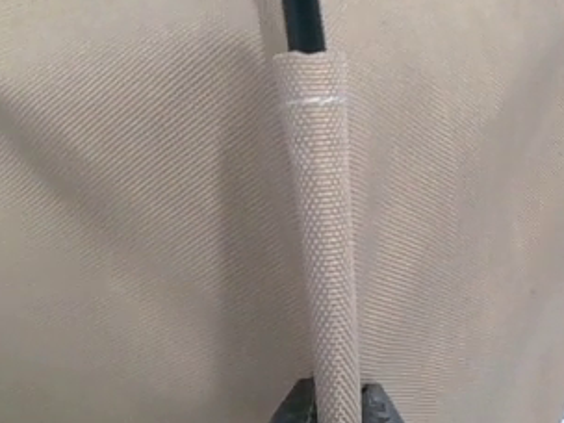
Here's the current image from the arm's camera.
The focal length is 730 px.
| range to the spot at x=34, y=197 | 6.4 inches |
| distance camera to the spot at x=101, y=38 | 6.0 inches |
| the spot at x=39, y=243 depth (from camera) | 6.6 inches |
